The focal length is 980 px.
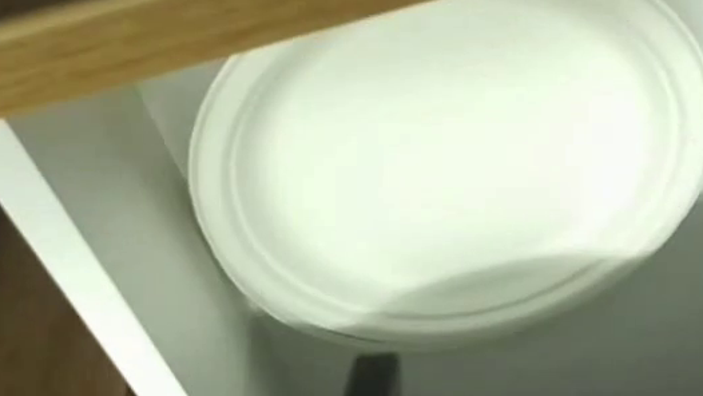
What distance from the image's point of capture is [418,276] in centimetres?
37.9

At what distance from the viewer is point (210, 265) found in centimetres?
37.0

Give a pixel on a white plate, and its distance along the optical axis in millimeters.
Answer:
(464, 157), 350 millimeters

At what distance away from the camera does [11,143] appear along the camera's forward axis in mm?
247

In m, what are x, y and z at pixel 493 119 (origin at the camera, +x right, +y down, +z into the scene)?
(0.050, -0.027, 0.341)

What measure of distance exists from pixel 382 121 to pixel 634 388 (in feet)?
0.661

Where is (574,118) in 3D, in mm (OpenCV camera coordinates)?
(78, -28, 339)

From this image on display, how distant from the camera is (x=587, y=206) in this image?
35.9 centimetres

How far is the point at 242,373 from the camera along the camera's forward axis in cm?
37.0

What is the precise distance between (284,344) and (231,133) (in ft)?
0.421

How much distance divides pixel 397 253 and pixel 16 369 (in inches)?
6.02

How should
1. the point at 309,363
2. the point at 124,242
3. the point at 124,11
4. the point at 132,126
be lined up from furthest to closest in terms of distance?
the point at 309,363 > the point at 132,126 > the point at 124,242 > the point at 124,11

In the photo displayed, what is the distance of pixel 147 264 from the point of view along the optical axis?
0.999 ft

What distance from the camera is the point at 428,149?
34.7cm

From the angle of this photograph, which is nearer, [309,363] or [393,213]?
[393,213]

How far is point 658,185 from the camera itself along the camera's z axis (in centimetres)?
34.8

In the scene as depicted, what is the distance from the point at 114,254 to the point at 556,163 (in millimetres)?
158

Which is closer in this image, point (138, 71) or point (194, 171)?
point (138, 71)
